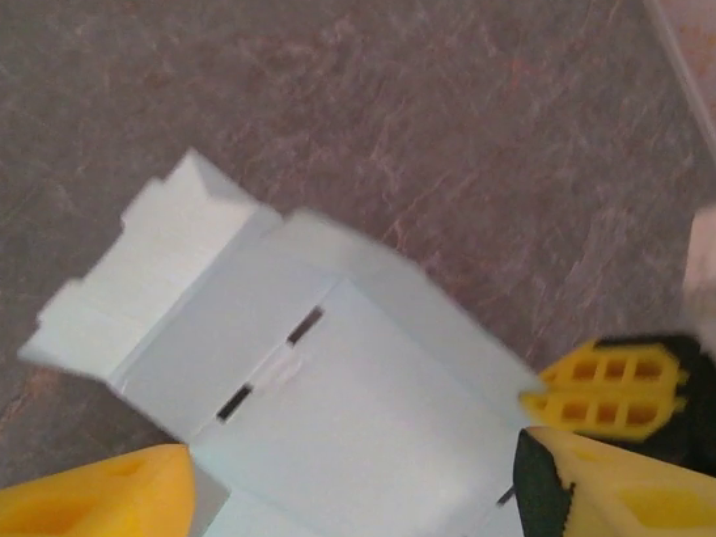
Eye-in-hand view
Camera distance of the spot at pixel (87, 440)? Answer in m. Approximately 0.217 m.
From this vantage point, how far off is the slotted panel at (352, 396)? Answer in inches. That's 9.1 in.
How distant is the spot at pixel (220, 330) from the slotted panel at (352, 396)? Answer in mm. That's roughly 66 mm.
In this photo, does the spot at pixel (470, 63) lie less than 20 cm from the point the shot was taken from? No
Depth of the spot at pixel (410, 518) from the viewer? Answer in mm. 257 mm, roughly.
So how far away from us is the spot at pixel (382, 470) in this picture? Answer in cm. It's 24.5 cm away.
